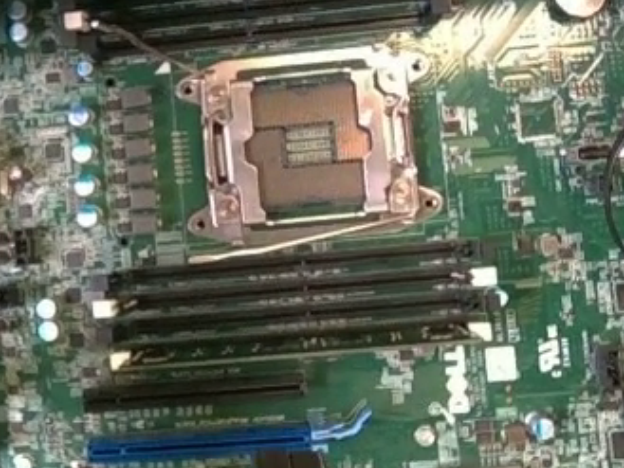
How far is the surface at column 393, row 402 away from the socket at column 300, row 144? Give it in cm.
11.0 centimetres

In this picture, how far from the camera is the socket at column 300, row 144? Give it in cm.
30.4 centimetres

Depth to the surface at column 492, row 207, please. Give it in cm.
31.0 centimetres

